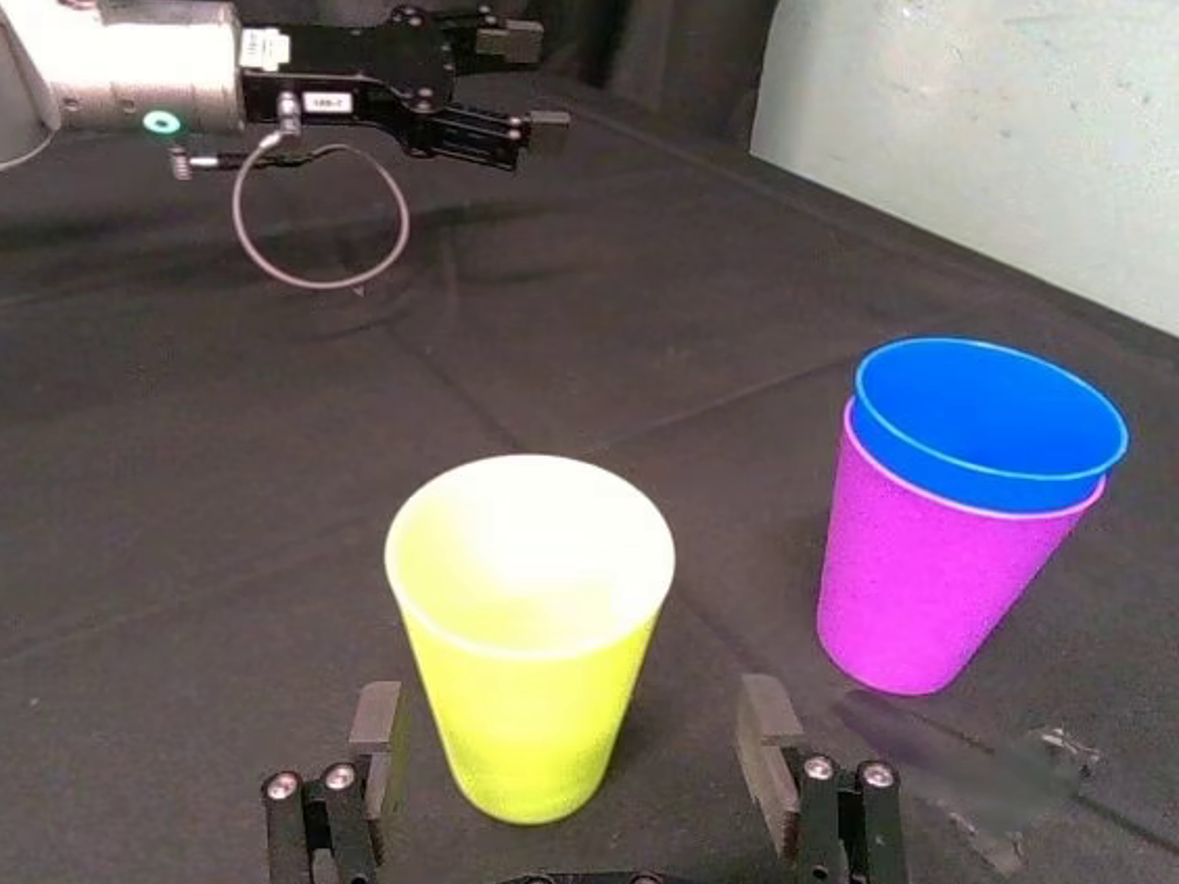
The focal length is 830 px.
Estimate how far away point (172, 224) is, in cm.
53.6
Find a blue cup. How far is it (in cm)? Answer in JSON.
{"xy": [981, 425], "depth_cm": 24.1}
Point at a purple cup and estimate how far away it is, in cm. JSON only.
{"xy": [925, 571], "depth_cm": 21.1}
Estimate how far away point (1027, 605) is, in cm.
27.7
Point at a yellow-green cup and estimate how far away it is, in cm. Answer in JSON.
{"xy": [525, 561], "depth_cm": 21.5}
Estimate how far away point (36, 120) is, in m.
0.364
